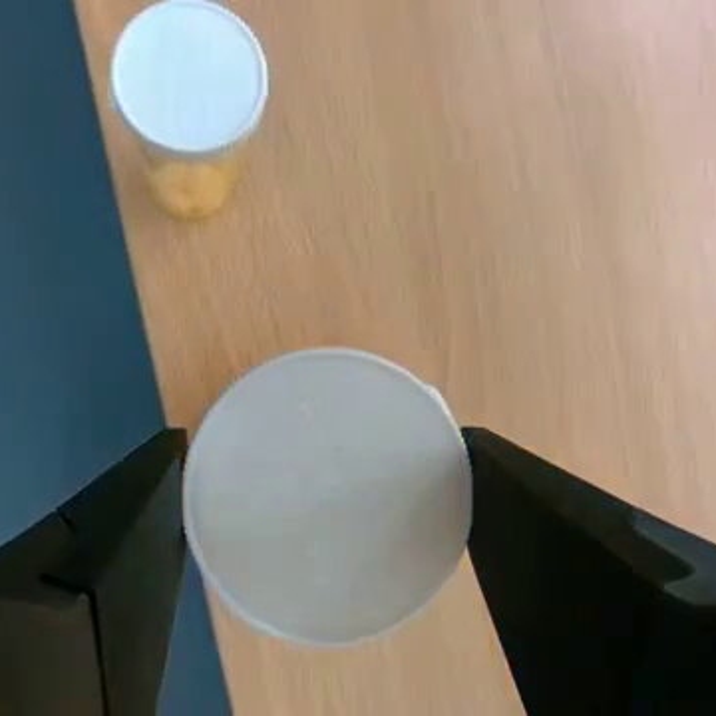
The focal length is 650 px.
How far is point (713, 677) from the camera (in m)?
0.054
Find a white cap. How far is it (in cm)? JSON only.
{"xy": [187, 66], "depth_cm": 11.2}
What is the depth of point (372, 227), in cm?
17.7
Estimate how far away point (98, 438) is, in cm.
20.8
